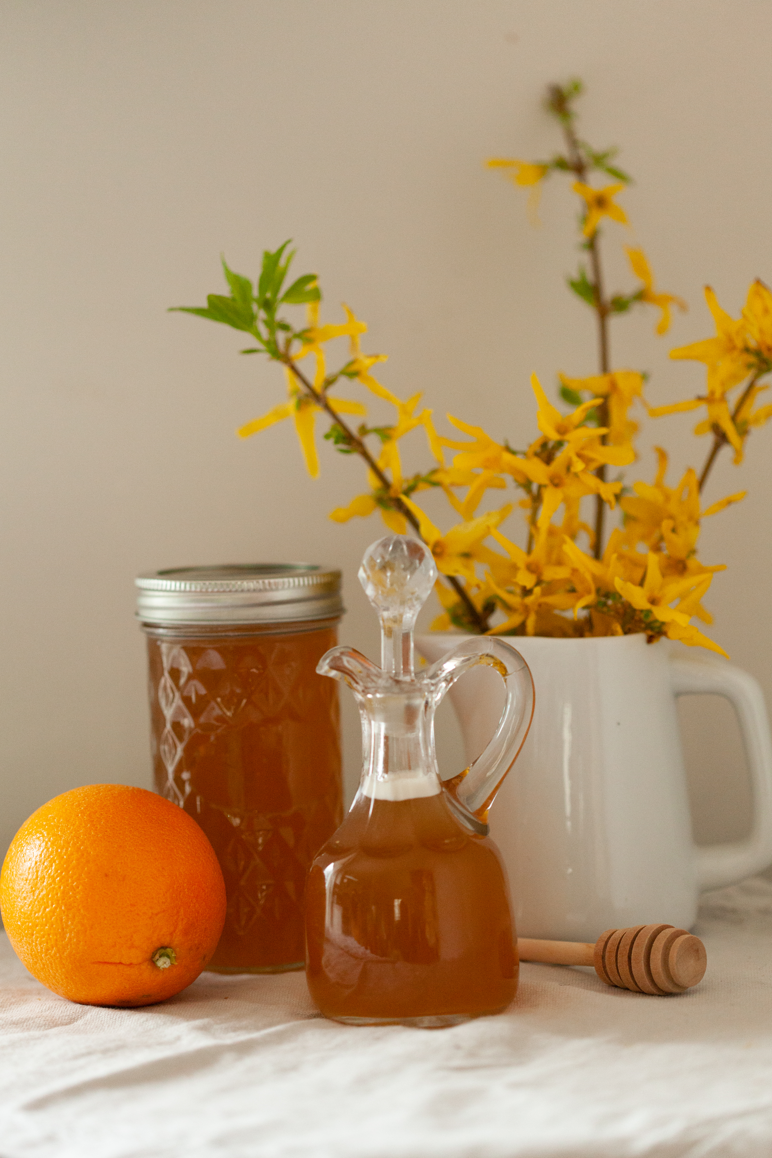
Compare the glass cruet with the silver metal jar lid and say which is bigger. The glass cruet
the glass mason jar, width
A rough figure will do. 7 cm
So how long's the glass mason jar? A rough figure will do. 14 cm
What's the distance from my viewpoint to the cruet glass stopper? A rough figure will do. 51 cm
